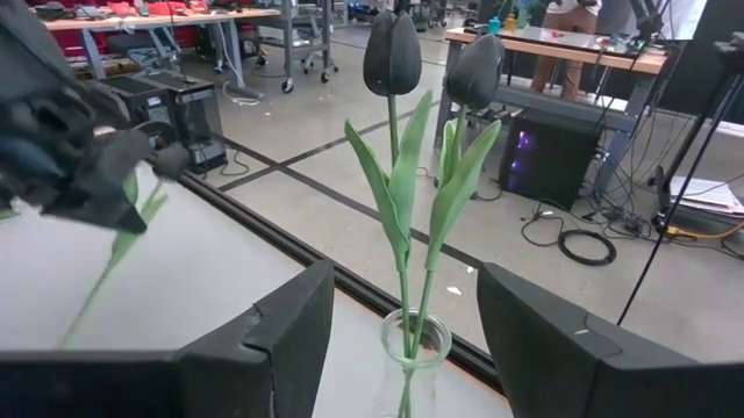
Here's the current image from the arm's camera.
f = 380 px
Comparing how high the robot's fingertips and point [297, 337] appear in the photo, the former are higher.
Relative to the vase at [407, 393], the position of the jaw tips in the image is higher.
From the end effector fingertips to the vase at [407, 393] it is 184 mm.
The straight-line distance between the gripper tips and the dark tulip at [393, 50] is 144 mm.
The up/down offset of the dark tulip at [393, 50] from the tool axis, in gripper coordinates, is 66 mm up.
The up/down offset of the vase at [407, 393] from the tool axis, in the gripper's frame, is 153 mm down.
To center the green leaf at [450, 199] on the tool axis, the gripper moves 38 mm to the right and 21 mm down.
